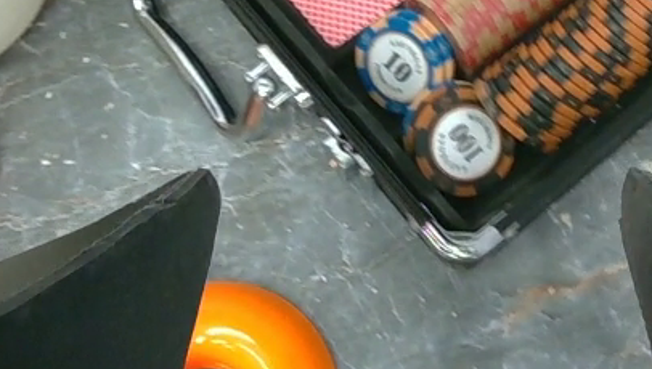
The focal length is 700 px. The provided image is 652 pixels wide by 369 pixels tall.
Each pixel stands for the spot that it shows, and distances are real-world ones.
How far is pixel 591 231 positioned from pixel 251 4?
160 mm

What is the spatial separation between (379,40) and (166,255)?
162 millimetres

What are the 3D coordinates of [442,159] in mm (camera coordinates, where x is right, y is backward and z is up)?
(43, -250, 9)

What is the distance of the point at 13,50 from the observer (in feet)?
1.111

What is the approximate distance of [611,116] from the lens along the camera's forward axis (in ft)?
0.777

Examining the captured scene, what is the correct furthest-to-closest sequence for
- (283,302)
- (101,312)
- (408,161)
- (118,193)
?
(118,193), (283,302), (408,161), (101,312)

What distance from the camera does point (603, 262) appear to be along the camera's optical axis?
0.250m

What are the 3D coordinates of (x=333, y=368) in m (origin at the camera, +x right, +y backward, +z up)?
(0.004, -0.255, -0.064)

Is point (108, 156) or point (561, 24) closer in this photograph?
point (561, 24)

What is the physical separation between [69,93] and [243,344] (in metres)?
0.146

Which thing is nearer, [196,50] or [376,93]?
[376,93]

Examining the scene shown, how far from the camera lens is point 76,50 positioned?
332 millimetres

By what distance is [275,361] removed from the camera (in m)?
0.250

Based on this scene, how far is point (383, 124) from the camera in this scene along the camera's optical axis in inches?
10.38

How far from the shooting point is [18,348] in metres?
0.085

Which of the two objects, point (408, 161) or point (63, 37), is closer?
point (408, 161)

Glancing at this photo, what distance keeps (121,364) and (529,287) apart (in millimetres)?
176

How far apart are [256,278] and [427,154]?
0.083 m

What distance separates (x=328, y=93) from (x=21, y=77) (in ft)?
0.519

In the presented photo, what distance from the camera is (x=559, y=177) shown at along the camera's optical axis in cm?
23.2

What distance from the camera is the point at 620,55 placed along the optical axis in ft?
0.779

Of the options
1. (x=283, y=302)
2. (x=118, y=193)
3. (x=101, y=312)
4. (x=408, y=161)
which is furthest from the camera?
(x=118, y=193)

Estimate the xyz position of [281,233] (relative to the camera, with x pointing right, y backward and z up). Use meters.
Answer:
(-0.016, -0.280, -0.019)
